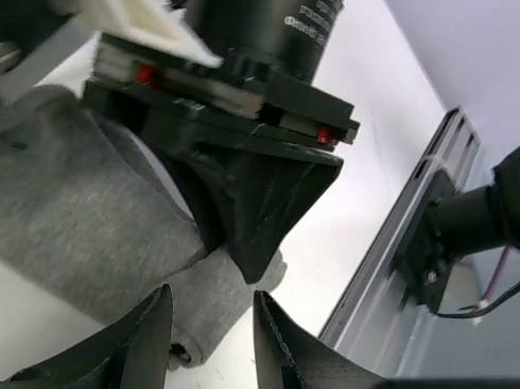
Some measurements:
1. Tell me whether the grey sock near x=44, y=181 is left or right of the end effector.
Left
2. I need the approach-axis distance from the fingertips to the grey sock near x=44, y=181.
2.5 inches
